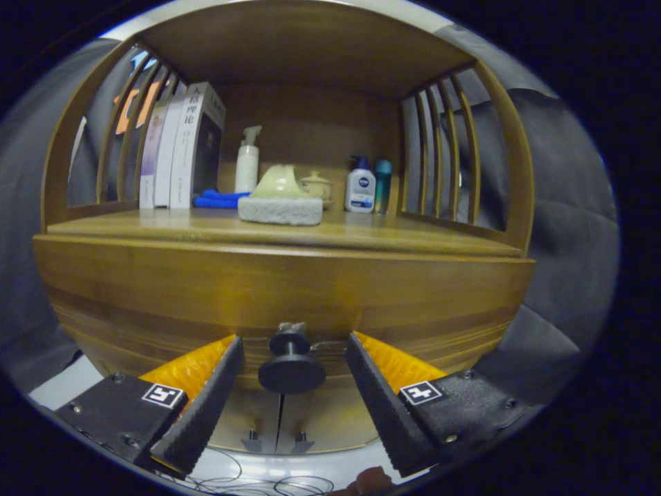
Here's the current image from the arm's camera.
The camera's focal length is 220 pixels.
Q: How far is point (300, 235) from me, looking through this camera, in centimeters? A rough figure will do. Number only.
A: 13
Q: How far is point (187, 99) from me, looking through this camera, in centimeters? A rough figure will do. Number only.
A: 22
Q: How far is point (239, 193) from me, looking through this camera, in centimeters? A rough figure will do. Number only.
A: 32
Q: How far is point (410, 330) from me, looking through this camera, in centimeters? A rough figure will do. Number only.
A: 15
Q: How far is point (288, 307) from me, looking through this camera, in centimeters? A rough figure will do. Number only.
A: 13
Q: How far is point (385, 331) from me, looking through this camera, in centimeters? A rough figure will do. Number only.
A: 15
